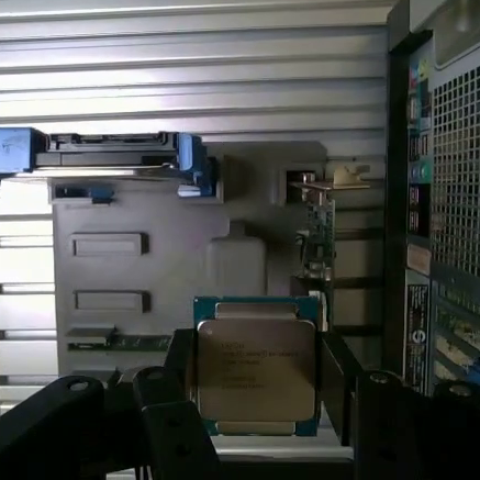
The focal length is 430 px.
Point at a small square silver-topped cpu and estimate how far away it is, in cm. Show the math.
Position in the image: (256, 364)
Endpoints: (256, 319), (256, 421)
Apparent span = 421 - 319 = 102 px
Real span ≈ 3.4 cm
Distance = focal length × real span / apparent span = 430 × 3.4 / 102 = 14.3 cm
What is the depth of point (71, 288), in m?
0.350
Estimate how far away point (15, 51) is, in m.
0.347
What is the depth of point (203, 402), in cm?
14.5
